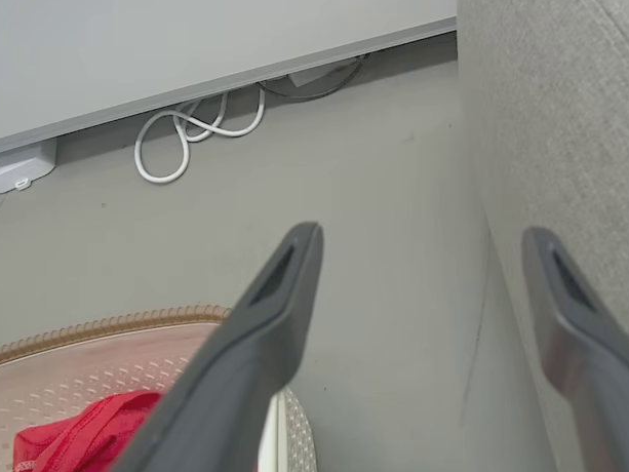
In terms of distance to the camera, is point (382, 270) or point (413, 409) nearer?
point (413, 409)

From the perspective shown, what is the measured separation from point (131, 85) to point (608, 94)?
26.67 inches

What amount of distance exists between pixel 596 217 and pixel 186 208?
0.602m

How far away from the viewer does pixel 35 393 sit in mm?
442

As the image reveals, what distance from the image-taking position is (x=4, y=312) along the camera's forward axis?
683 mm

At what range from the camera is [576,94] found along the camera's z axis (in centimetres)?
16.7

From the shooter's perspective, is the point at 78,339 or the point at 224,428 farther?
the point at 78,339

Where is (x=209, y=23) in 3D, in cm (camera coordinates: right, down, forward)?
(-12.8, -26.5, 65.1)

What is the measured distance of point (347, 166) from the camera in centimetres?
65.1

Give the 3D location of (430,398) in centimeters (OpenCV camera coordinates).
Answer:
(10.2, 14.5, 44.0)

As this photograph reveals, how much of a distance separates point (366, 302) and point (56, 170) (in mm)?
563

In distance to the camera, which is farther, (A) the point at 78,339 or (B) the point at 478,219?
(B) the point at 478,219

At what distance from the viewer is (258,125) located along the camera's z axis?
2.487ft

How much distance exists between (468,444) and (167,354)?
249 millimetres

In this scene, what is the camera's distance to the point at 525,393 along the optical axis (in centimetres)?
41.1

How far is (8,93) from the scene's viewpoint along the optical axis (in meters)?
0.725

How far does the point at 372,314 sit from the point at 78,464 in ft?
0.863

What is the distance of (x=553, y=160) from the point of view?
18.1 cm

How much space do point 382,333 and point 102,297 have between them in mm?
344

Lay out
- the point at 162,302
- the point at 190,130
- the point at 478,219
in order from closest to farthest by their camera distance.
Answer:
1. the point at 478,219
2. the point at 162,302
3. the point at 190,130

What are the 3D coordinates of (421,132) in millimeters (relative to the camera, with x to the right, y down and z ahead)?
(139, -137, 646)

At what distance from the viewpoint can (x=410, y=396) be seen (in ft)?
1.469

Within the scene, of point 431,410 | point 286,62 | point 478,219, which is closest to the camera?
point 431,410
